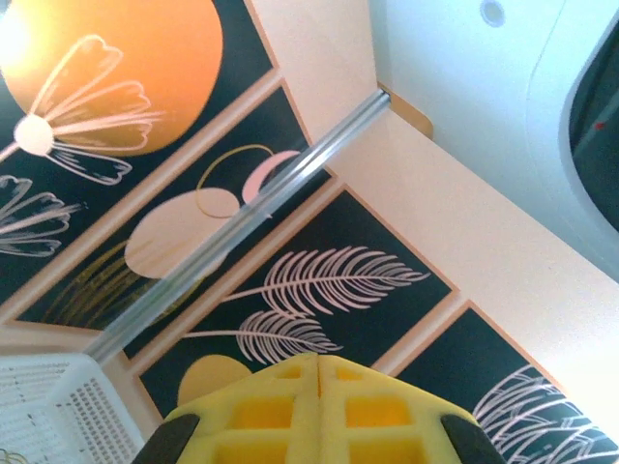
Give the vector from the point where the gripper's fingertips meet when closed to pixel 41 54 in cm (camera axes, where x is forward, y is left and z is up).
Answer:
(30.9, 28.5, 22.5)

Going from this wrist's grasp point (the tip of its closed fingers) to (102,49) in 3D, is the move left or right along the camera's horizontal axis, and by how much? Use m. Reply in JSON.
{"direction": "left", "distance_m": 0.239}

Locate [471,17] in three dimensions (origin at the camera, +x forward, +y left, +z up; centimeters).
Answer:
(196.2, -84.8, 112.1)

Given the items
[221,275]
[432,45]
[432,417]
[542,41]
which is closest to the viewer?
[432,417]

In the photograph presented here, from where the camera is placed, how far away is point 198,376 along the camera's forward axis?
0.80 meters

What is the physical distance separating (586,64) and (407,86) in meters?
1.45

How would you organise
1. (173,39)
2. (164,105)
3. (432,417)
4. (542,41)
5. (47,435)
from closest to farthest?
(432,417)
(173,39)
(164,105)
(47,435)
(542,41)

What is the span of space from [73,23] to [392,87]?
309.8cm

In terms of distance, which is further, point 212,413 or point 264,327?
point 264,327

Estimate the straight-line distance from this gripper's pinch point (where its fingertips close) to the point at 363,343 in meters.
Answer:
0.68

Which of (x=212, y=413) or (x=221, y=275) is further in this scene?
(x=221, y=275)

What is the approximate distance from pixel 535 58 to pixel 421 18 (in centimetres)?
76.4

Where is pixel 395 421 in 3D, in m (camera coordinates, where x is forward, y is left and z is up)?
(0.073, -0.017, -0.036)

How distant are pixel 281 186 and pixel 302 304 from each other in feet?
0.86

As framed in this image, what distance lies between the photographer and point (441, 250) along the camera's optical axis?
0.75 meters

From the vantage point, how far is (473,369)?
677mm

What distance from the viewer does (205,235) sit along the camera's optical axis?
0.83 metres

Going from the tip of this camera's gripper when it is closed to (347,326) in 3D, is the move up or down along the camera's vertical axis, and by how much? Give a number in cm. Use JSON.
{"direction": "down", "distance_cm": 14.8}

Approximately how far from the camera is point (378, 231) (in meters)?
0.80

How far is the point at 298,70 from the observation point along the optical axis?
665 millimetres

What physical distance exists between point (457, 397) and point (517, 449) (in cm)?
11.5

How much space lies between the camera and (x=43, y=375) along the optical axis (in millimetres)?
666

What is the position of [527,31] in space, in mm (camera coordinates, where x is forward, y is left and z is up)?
(1751, -1017, 938)

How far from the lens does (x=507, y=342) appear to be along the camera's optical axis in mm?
675

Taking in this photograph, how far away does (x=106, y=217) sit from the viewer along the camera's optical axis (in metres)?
0.62

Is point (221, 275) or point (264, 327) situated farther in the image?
point (221, 275)

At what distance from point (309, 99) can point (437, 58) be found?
2.06m
